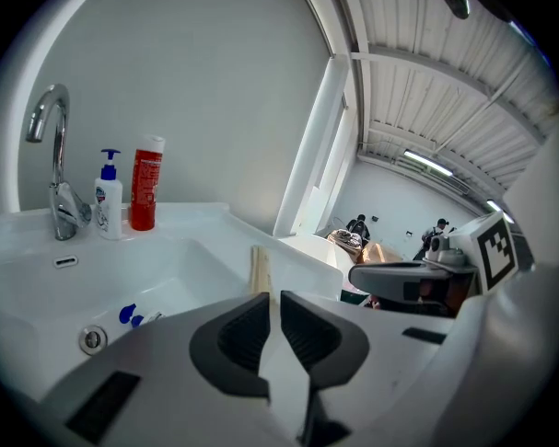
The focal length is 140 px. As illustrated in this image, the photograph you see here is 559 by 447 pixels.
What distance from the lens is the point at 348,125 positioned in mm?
1840

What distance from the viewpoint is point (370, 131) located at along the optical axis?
237.0 cm

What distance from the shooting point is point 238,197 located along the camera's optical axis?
0.802 metres

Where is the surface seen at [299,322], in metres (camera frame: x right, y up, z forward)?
(0.014, -0.066, 0.081)

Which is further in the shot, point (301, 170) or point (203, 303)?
point (301, 170)

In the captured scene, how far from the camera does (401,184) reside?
9.640ft

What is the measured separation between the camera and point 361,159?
3257 millimetres

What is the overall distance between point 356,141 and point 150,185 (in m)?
3.690

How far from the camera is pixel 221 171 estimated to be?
62.8cm

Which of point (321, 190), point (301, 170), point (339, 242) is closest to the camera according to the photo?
point (301, 170)

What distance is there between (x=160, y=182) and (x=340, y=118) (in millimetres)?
2461

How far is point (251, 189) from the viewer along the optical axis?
0.878 meters

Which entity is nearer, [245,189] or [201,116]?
[201,116]

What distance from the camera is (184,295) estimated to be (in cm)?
29.0

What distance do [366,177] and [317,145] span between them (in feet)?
9.868

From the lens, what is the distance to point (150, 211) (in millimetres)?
258

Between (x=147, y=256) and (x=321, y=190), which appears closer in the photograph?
(x=147, y=256)

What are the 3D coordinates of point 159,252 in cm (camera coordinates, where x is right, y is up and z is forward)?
(-28.9, -7.1, 27.1)

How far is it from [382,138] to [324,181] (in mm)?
1994

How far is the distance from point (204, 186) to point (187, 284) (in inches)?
17.44

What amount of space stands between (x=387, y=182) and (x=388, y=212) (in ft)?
2.584

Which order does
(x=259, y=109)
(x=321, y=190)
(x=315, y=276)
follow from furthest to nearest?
1. (x=321, y=190)
2. (x=259, y=109)
3. (x=315, y=276)

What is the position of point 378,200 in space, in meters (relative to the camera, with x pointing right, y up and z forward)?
(2.649, 0.631, 3.285)
